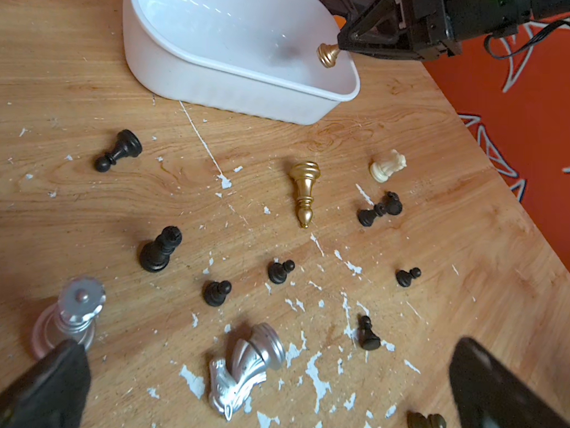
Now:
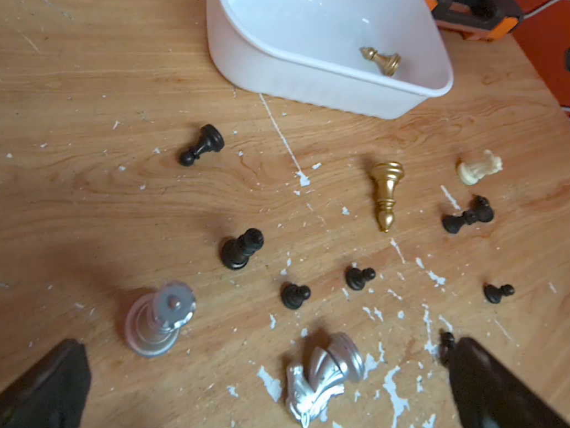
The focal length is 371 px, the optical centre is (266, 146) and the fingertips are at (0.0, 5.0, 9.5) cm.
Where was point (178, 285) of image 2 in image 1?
[86, 279]
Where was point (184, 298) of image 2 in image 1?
[92, 291]
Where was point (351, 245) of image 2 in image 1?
[273, 242]
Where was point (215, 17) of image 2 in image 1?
[130, 27]
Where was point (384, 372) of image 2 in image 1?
[307, 359]
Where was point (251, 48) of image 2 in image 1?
[169, 56]
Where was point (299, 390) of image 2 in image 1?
[222, 383]
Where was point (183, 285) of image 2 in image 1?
[92, 280]
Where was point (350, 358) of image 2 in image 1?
[271, 346]
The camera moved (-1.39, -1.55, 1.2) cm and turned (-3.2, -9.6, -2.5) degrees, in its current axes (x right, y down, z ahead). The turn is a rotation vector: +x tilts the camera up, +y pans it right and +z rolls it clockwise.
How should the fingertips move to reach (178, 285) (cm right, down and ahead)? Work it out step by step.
Match in image 1: (86, 279)
Lens distortion: small
Corrected for the turn = (86, 279) rotated by (3.2, 9.6, 2.5) degrees = (155, 242)
Shift in y = 242 - 285 = -43 px
Pixels from centre = 242 - 146 = 96 px
Depth = (focal length · move down - pixels from centre · move ahead) / shift = (371 · (-1.55) - 96 · 1.2) / (-43) = (-575.05 - 115.2) / (-43) = -690.25 / (-43) = 16.1 cm
Right of the camera ≈ -3.8 cm
Down from the camera ≈ 5.6 cm
Offset = (right, down, depth) - fingertips = (-3.8, 5.6, 16.1) - (0.0, 5.0, 9.5) = (-3.8, 0.6, 6.6) cm
Is that point where the fingertips would close? no
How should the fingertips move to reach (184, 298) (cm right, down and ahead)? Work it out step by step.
Match in image 1: (92, 291)
Lens distortion: small
Corrected for the turn = (92, 291) rotated by (3.2, 9.6, 2.5) degrees = (160, 254)
Shift in y = 254 - 298 = -44 px
Pixels from centre = 254 - 146 = 108 px
Depth = (focal length · move down - pixels from centre · move ahead) / shift = (371 · (-1.55) - 108 · 1.2) / (-44) = (-575.05 - 129.6) / (-44) = -704.65 / (-44) = 16.0 cm
Right of the camera ≈ -3.6 cm
Down from the camera ≈ 6.1 cm
Offset = (right, down, depth) - fingertips = (-3.6, 6.1, 16.0) - (0.0, 5.0, 9.5) = (-3.6, 1.1, 6.5) cm
Is that point where the fingertips would close? no
